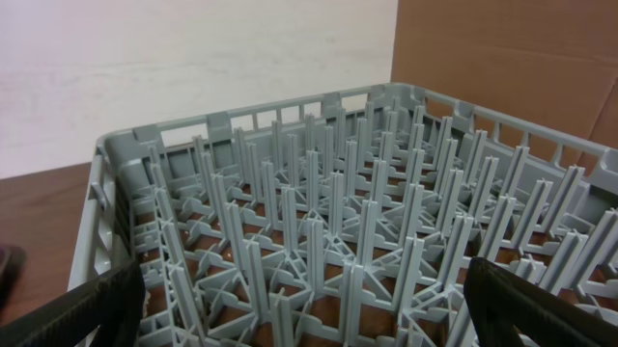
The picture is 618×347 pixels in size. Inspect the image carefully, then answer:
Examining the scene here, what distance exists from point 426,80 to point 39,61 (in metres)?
0.642

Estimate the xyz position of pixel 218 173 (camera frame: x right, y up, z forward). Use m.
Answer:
(-0.129, -0.001, 0.462)

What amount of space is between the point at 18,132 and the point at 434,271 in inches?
23.87

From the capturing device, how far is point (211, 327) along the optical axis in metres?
0.253

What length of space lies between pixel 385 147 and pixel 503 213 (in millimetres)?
193

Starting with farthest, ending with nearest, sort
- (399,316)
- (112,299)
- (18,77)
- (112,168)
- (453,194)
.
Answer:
(18,77), (112,168), (453,194), (399,316), (112,299)

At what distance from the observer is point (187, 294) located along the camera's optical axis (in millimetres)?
216

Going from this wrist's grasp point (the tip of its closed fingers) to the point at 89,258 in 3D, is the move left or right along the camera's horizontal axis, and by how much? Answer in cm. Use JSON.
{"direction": "left", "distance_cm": 14.3}

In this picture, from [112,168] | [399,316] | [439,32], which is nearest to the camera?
[399,316]

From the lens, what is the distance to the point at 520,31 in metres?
0.427

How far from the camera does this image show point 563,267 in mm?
240

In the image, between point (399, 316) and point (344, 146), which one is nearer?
point (399, 316)

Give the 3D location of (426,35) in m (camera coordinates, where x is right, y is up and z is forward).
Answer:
(0.229, 0.261, 0.593)

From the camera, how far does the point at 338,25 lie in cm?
61.5

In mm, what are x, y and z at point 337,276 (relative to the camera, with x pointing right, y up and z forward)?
(30, -101, 303)

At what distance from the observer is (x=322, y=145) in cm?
49.1

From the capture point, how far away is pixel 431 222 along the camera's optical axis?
14.22 inches

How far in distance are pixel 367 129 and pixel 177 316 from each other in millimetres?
376

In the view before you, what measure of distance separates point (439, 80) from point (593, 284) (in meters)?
0.406

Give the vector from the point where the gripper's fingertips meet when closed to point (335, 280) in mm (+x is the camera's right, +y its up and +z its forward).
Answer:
(28, -66, 196)

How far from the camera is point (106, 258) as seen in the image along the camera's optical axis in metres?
0.243

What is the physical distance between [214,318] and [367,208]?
159 mm

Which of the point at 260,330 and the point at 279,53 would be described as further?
the point at 279,53

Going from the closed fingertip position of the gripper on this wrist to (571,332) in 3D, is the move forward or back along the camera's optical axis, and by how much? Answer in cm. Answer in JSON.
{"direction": "back", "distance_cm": 3.7}

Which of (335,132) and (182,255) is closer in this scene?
(182,255)

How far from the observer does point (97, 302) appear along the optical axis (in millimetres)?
70

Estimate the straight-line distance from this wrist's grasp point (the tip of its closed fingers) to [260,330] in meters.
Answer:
0.190
